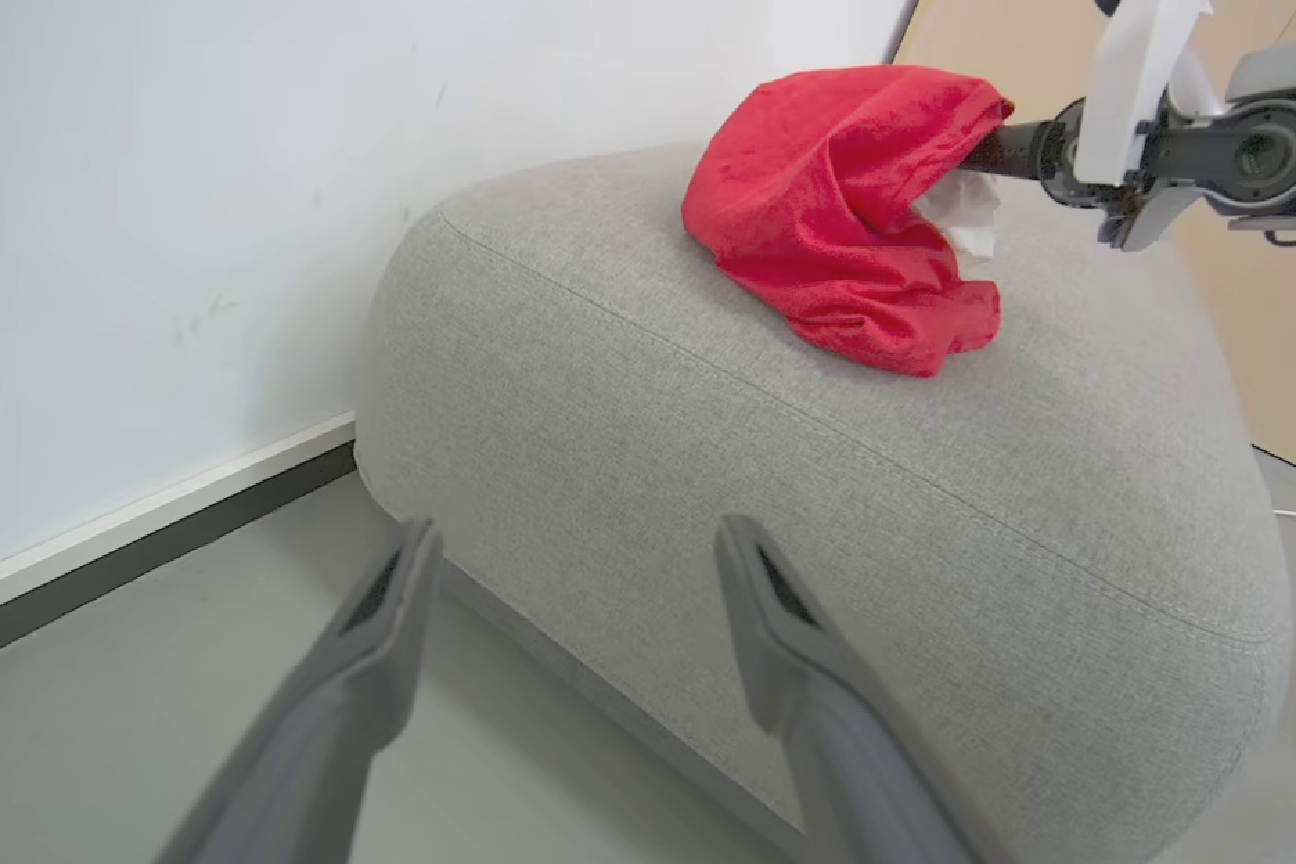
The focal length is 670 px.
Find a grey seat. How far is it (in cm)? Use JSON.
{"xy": [783, 510], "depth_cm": 33.0}
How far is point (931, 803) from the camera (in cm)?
6.0
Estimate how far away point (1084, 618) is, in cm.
28.4
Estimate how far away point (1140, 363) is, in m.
0.385
